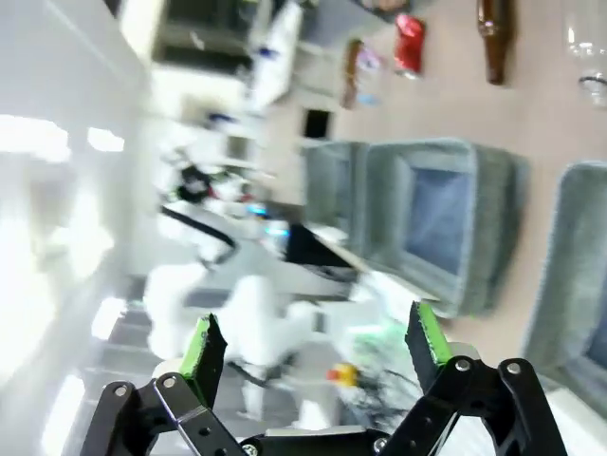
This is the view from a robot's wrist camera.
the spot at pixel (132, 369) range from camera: 3.49 metres
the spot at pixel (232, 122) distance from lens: 5.50 metres
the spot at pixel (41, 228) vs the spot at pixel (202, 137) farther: the spot at pixel (202, 137)
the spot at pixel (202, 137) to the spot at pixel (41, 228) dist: 3.58 metres
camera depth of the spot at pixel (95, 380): 3.11 metres
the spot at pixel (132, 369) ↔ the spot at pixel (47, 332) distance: 1.43 metres
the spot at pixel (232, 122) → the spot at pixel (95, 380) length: 4.38 metres
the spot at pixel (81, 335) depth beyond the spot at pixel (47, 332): 0.76 metres
